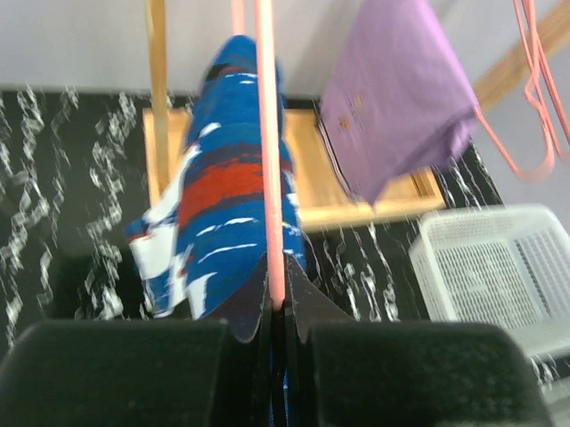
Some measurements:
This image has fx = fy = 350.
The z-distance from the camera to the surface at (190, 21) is 57.0 centimetres.
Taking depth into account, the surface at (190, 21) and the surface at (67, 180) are 33.5 centimetres apart.
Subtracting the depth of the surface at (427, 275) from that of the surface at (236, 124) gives -44.1 centimetres.
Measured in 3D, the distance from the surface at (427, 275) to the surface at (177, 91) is 61.1 centimetres.
